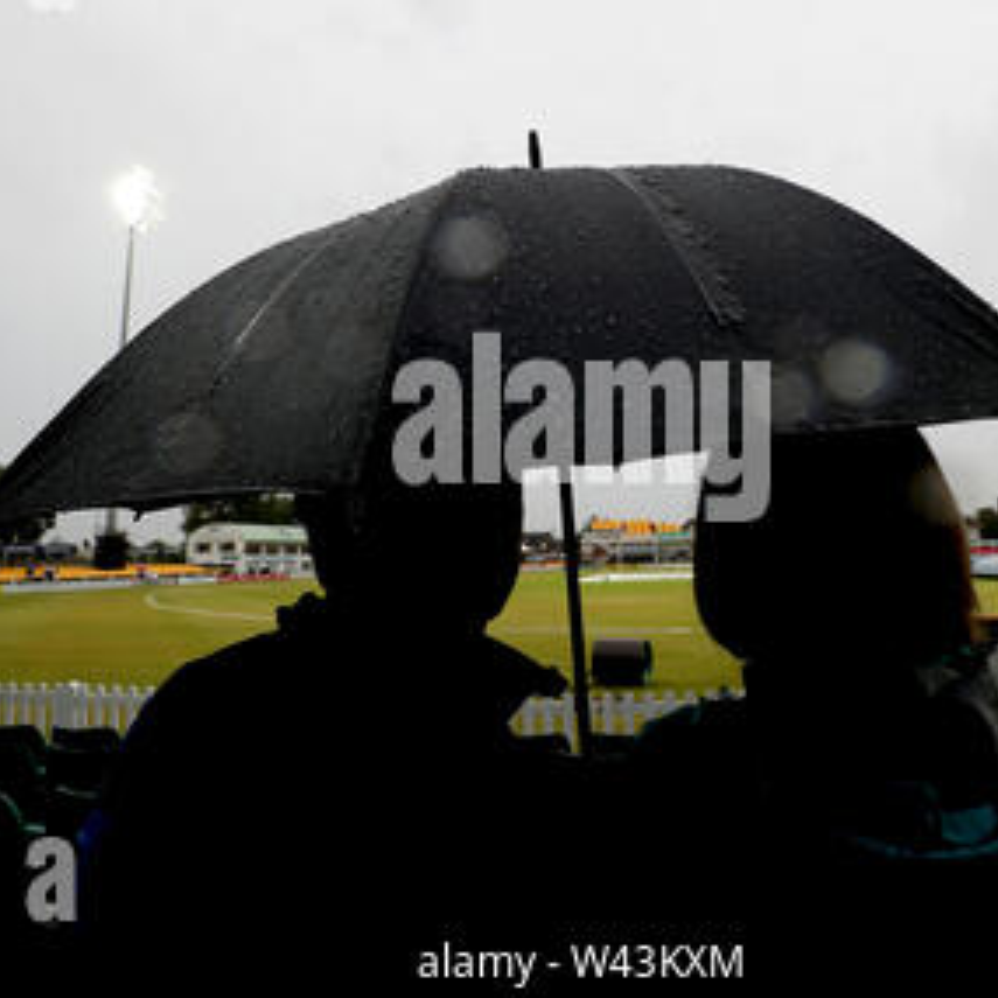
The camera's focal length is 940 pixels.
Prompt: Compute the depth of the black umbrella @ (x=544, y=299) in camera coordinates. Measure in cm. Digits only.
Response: 88.3

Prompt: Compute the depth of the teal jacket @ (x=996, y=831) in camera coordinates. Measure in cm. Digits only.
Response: 74.9

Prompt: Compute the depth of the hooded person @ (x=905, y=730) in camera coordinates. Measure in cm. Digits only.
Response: 77.1

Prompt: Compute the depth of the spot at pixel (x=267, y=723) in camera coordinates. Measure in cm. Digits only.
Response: 80.7

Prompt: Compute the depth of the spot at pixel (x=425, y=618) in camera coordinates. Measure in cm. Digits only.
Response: 84.5

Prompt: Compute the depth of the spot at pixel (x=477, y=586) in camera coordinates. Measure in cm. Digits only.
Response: 87.2

